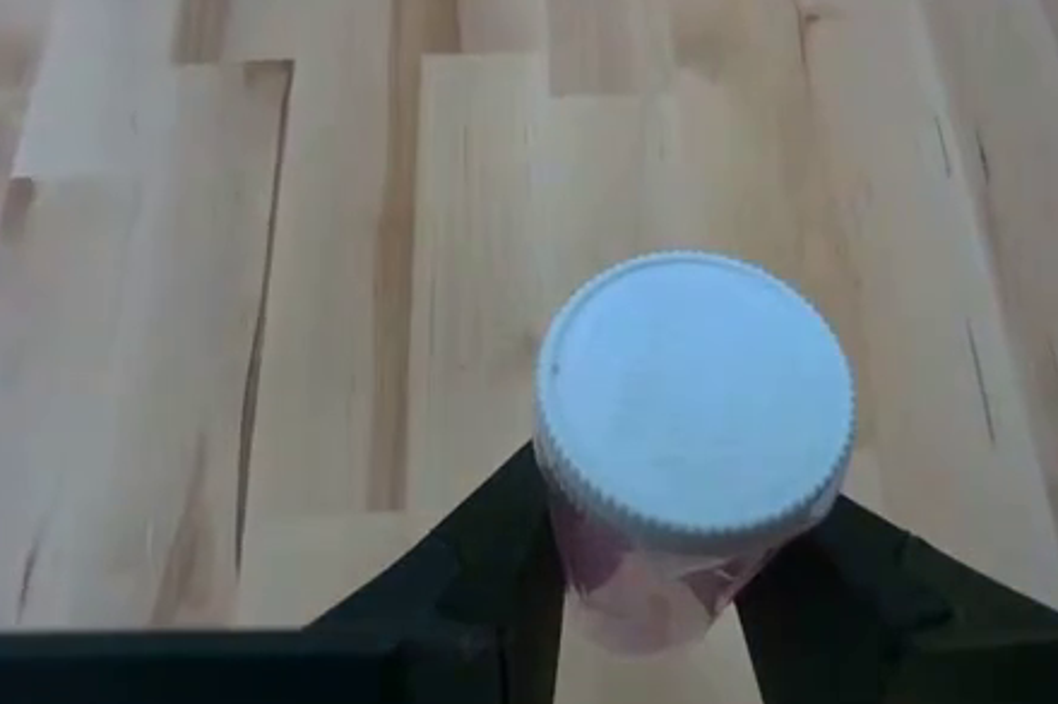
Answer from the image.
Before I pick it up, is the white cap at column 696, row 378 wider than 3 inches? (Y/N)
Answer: N
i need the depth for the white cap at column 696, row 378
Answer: 69 millimeters
